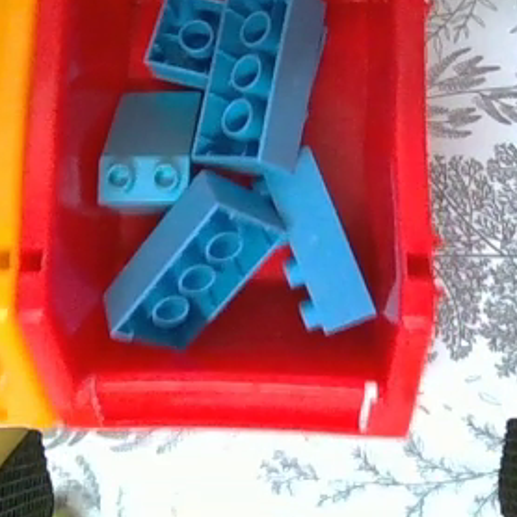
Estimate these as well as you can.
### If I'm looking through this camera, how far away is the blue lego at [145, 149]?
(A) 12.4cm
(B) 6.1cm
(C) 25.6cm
C

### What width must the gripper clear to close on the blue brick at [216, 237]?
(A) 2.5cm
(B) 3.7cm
B

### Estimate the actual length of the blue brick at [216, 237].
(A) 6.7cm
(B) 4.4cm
A

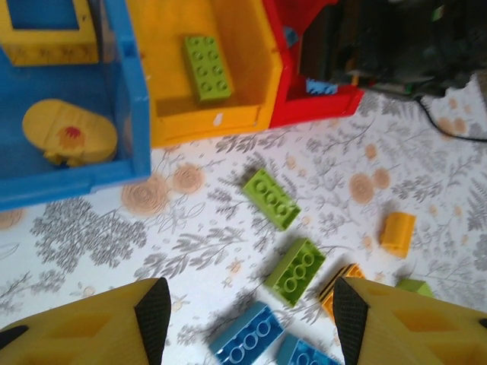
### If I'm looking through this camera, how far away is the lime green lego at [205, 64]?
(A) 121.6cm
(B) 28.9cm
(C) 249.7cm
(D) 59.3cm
B

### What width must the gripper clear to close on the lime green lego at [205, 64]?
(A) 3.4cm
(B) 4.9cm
A

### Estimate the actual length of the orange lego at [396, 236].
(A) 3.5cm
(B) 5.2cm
B

